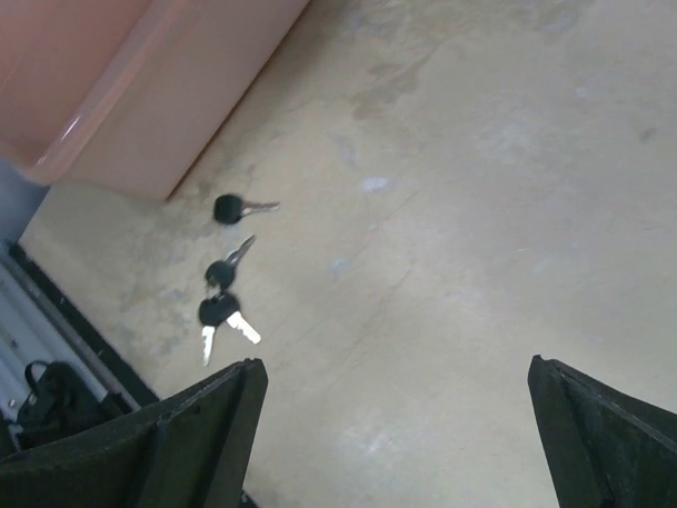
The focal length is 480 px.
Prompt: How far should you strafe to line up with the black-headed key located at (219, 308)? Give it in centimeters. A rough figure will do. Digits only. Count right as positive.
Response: -15

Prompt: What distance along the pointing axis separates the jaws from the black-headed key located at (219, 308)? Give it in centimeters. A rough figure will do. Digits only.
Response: 17

